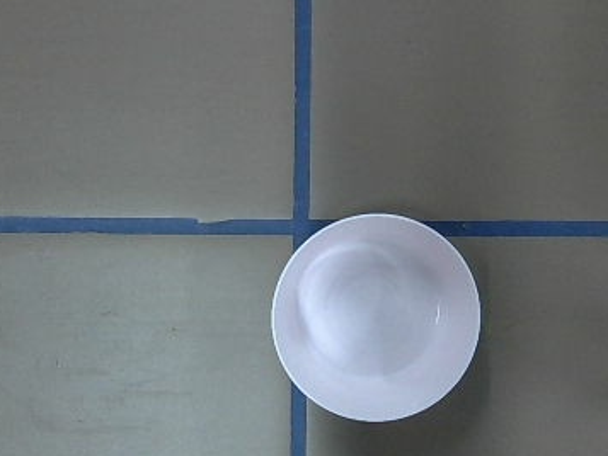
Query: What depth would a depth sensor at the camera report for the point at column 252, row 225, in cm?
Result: 49.1
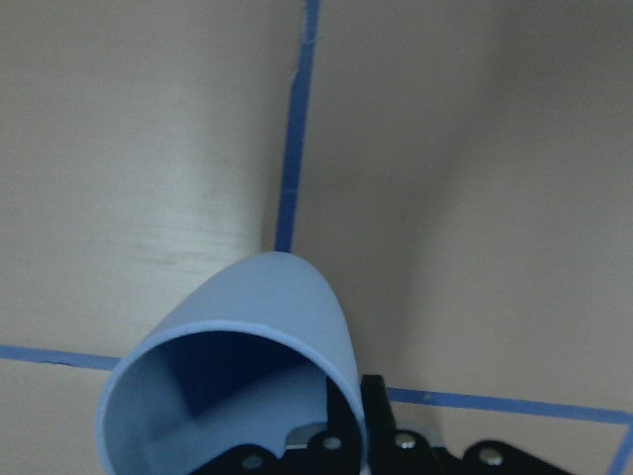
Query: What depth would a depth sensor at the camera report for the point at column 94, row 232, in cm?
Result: 26.2
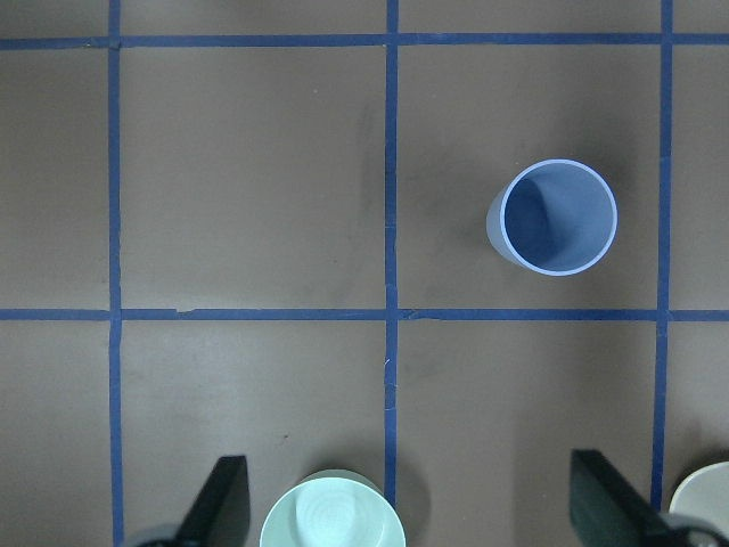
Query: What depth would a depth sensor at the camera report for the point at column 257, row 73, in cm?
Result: 45.8
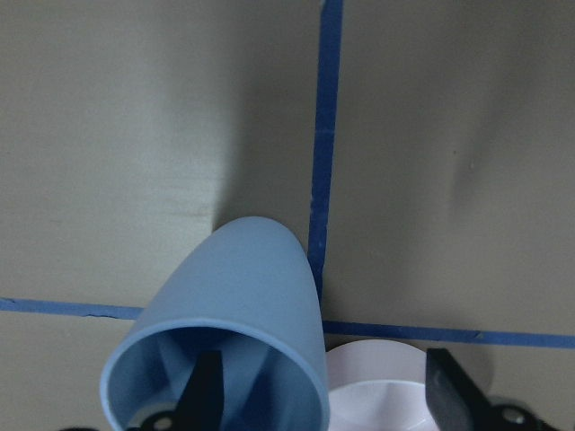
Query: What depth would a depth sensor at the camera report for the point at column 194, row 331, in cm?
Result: 20.5
